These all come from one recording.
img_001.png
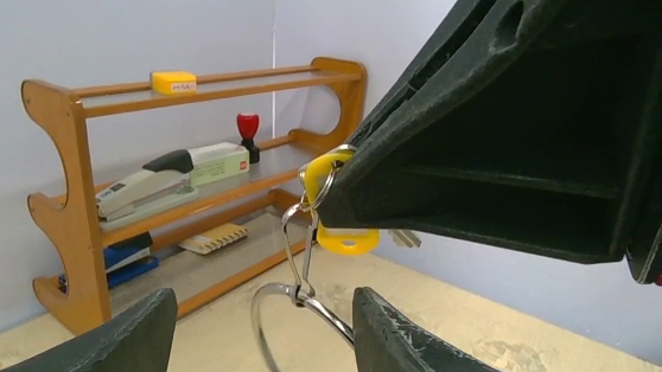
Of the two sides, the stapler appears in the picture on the left.
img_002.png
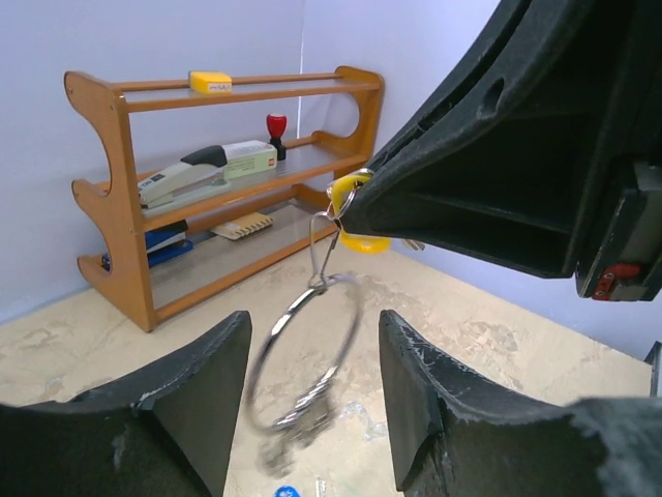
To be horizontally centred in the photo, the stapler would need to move right.
